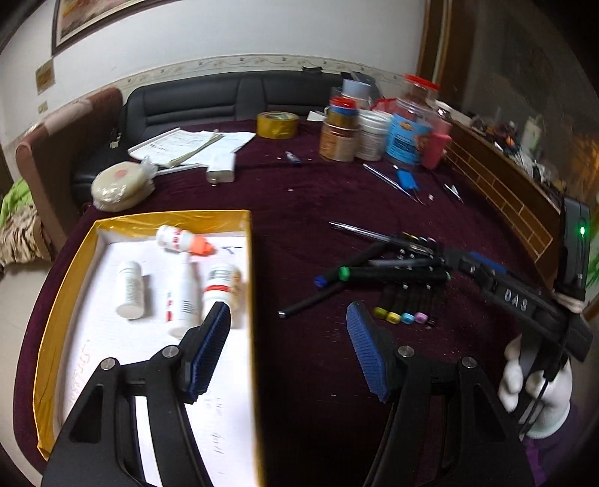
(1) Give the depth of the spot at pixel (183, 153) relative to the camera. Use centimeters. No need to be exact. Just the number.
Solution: 45
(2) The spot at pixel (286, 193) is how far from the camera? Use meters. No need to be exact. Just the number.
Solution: 0.37
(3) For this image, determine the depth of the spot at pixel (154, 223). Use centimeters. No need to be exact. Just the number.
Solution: 26
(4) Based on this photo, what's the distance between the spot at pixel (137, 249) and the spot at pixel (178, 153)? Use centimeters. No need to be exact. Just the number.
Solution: 28
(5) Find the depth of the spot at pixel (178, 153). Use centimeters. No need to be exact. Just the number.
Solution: 45
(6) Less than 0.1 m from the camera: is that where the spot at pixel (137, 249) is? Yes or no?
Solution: no
